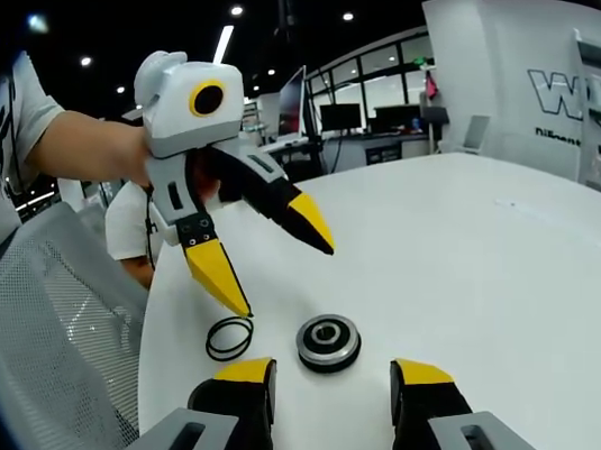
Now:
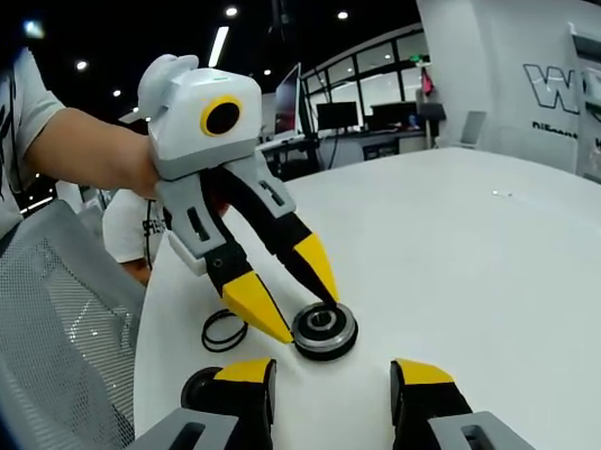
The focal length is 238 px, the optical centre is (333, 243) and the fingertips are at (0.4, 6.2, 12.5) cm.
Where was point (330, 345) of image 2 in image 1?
[334, 359]
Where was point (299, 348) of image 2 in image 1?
[303, 360]
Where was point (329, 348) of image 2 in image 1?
[333, 361]
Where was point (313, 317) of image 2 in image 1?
[318, 330]
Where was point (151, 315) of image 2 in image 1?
[153, 318]
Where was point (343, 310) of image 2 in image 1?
[347, 324]
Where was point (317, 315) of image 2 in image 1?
[321, 329]
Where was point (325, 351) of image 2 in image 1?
[329, 364]
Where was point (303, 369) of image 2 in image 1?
[307, 380]
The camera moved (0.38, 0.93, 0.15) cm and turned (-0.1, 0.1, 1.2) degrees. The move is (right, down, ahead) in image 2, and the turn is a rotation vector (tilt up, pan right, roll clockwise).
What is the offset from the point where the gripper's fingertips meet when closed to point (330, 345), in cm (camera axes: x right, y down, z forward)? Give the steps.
In image 1: (334, 359)
Lens distortion: too large to triangulate
Depth by eye: about 13.2 cm
Right of the camera: about -0.2 cm
Down from the camera: about 6.1 cm
Offset = (right, down, depth) - fingertips = (-0.2, 6.1, 13.2) - (0.4, 6.2, 12.5) = (-0.6, -0.1, 0.7) cm
Between the fingers? maybe
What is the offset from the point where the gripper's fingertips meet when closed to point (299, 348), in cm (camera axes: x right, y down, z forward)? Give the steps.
In image 1: (303, 360)
Lens distortion: too large to triangulate
Depth by eye: about 14.2 cm
Right of the camera: about -2.2 cm
Down from the camera: about 6.8 cm
Offset = (right, down, depth) - fingertips = (-2.2, 6.8, 14.2) - (0.4, 6.2, 12.5) = (-2.6, 0.6, 1.7) cm
Between the fingers? no
